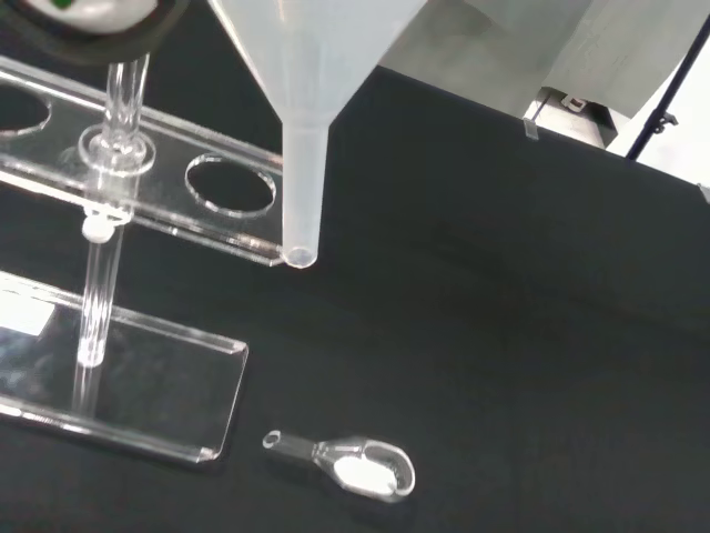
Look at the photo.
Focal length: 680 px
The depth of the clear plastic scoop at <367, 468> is 0.460 m.
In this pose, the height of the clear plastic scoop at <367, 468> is 0.028 m.
